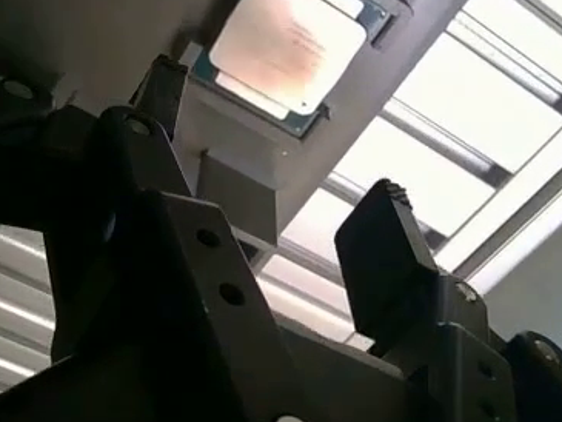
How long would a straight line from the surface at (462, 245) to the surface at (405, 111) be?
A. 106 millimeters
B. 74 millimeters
B.
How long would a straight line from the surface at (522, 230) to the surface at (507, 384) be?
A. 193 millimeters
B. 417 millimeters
A.
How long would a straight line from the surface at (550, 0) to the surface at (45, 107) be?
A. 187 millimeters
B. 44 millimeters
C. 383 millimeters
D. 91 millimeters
A.
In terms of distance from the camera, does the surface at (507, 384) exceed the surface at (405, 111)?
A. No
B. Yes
A.
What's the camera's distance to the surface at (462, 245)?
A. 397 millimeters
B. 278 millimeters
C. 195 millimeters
B.
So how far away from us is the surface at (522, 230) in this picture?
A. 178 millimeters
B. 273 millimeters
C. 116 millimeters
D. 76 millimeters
B.
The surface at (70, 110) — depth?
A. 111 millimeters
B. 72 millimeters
A.
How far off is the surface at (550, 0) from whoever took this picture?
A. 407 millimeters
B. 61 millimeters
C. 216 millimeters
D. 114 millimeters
C.
